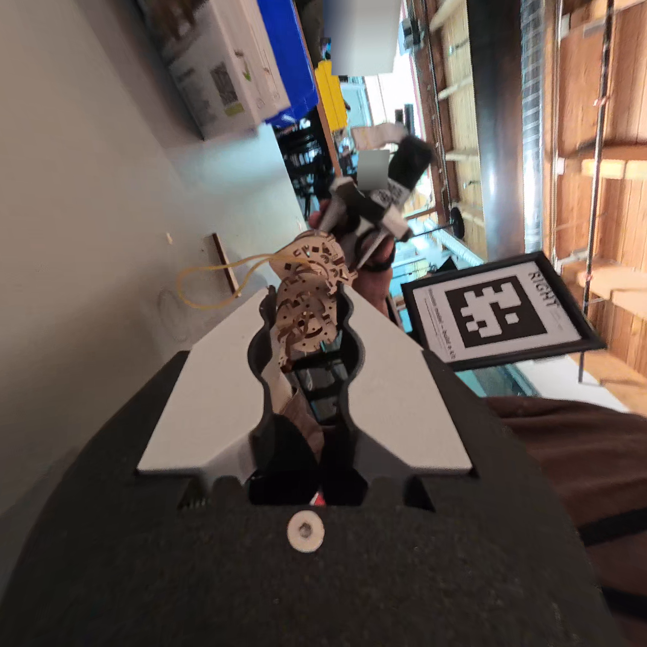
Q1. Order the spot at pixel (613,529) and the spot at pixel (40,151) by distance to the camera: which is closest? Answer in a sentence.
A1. Out of the spot at pixel (613,529) and the spot at pixel (40,151), closest to the camera is the spot at pixel (40,151).

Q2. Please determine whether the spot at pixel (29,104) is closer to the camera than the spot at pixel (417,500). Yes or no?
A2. No

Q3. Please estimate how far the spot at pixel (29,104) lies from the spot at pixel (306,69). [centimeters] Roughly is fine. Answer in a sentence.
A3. The 3D distance between the spot at pixel (29,104) and the spot at pixel (306,69) comes to 36 cm.

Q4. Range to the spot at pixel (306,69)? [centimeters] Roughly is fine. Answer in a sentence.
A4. The distance from the camera to the spot at pixel (306,69) comes out to 37 cm.

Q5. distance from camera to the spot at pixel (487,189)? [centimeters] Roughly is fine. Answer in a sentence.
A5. By my estimate, the spot at pixel (487,189) is 399 cm from the camera.

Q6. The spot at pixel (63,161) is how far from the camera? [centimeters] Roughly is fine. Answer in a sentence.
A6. Along the camera's viewing axis, the spot at pixel (63,161) is 12 cm out.

